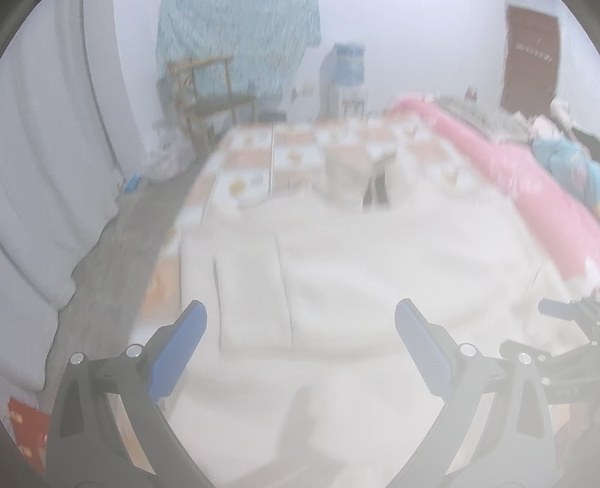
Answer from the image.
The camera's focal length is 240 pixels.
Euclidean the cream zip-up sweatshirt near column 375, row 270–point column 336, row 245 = 48 mm
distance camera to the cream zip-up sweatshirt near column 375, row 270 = 231 mm
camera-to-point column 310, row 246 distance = 248 mm
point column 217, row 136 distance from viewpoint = 1788 mm
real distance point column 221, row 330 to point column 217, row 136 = 1986 mm
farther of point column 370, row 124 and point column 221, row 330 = Point column 370, row 124
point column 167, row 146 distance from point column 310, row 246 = 1715 mm
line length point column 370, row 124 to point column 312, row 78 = 1504 mm
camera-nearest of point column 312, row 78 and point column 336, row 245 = Point column 336, row 245
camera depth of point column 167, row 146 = 1443 mm
